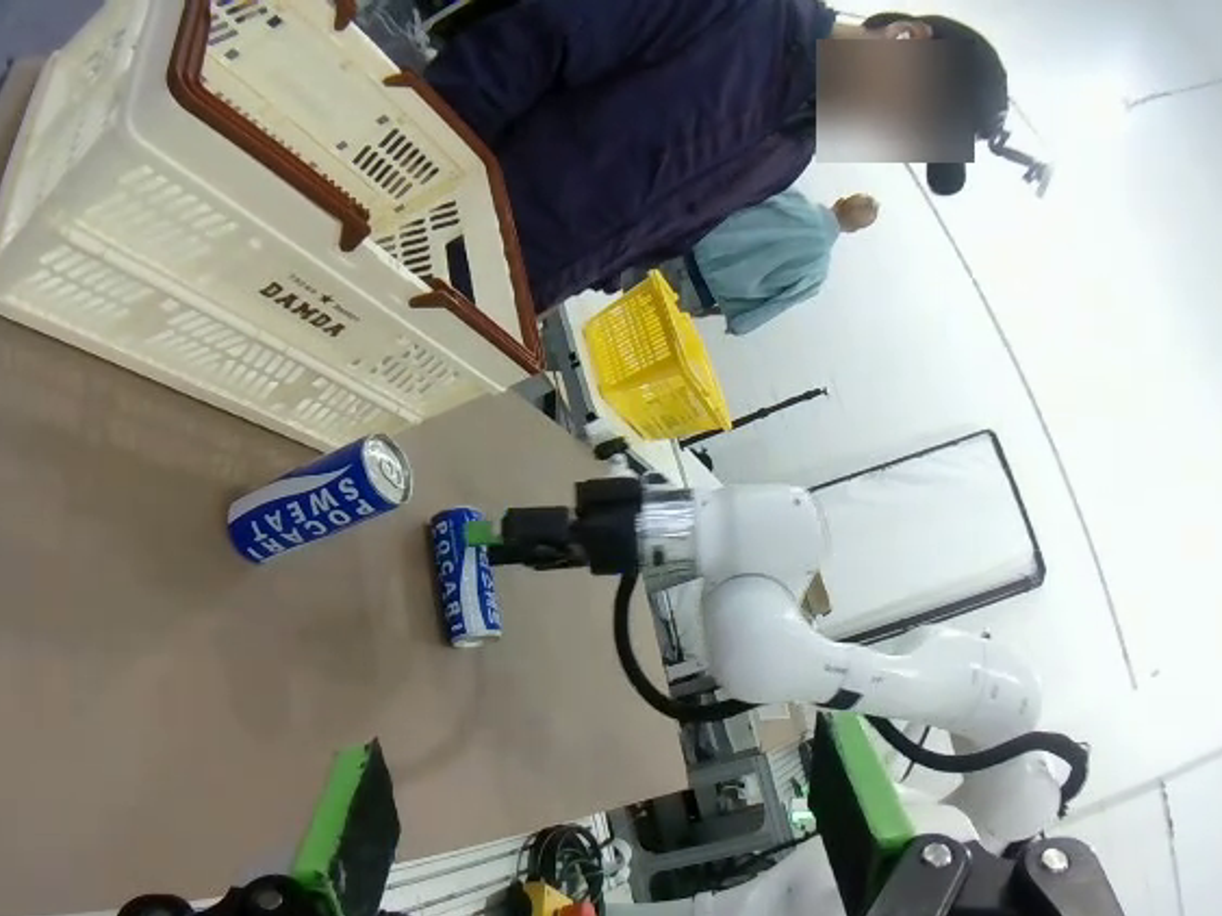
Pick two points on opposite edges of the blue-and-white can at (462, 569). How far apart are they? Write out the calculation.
Physical size ≈ 14.0 cm
Endpoints: (453, 508), (475, 645)
Apparent size = √((475 - 453)² + (645 - 508)²) = 139 px
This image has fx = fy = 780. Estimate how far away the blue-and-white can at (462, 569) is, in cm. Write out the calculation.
Distance = focal length × physical size / apparent size = 780 × 14.0 / 139 = 78.6 cm
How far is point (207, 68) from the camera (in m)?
0.503
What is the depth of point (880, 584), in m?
4.280
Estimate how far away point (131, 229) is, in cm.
36.2
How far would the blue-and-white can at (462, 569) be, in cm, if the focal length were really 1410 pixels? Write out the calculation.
Distance = focal length × physical size / apparent size = 1410 × 14.0 / 139 = 142.0 cm
